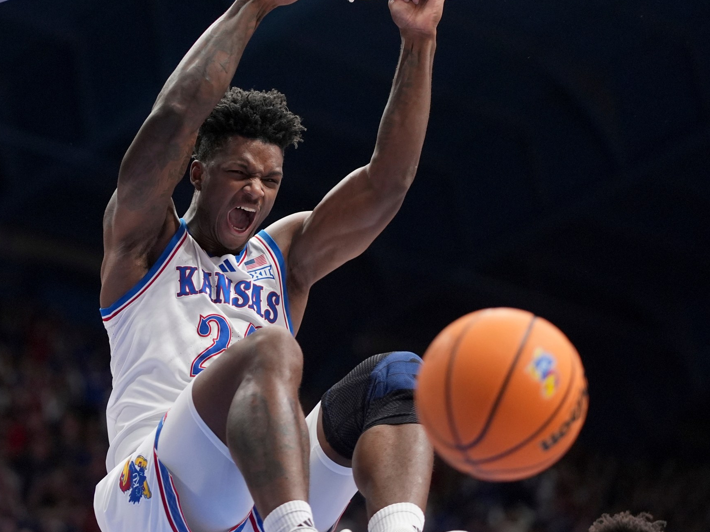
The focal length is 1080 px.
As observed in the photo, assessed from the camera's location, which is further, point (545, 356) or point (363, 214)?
point (363, 214)

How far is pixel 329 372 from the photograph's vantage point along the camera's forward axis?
61.6ft

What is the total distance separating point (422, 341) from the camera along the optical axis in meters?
20.6

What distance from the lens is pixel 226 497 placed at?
3.45 m

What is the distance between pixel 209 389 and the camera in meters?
3.28

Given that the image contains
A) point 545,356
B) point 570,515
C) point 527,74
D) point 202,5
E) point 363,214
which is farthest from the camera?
point 570,515

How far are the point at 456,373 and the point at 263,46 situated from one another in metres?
10.1

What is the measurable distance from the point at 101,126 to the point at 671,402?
13216 millimetres

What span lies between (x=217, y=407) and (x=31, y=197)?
1235cm

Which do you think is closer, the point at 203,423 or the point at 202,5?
the point at 203,423

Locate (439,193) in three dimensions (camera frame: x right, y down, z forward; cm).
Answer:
(129, -112, 1651)

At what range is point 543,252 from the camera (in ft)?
60.1

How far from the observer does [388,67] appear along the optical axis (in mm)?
13557

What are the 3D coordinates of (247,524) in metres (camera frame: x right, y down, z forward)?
(-0.36, 0.88, 3.65)

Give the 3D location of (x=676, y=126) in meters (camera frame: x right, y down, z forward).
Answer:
(4.34, -1.89, 14.45)

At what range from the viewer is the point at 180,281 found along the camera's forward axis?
390 cm

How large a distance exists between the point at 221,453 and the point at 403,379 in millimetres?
654

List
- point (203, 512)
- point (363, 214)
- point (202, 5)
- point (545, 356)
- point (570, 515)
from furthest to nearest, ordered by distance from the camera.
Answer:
1. point (570, 515)
2. point (202, 5)
3. point (363, 214)
4. point (203, 512)
5. point (545, 356)

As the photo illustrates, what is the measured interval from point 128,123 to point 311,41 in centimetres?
242

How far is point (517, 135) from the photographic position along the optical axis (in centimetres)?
1559

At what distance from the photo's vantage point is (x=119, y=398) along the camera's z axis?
12.8 ft

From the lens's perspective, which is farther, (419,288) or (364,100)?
(419,288)

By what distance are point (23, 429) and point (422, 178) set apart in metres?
7.04
